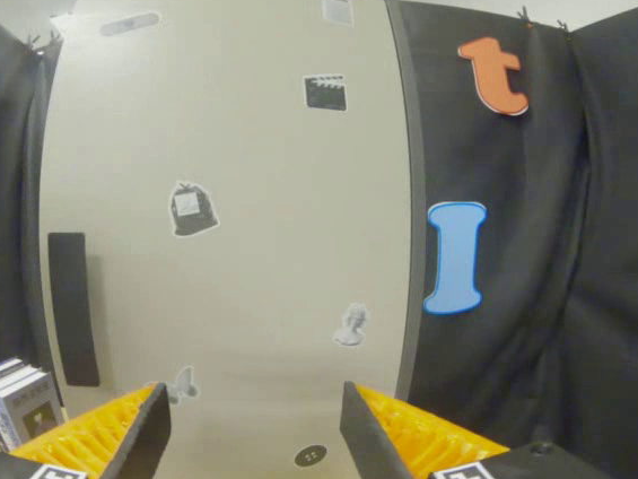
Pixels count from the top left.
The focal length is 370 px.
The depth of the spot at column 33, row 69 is 83 cm.
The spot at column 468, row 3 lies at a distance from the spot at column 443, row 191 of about 125 cm.
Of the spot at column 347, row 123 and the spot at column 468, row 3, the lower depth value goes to the spot at column 347, row 123.
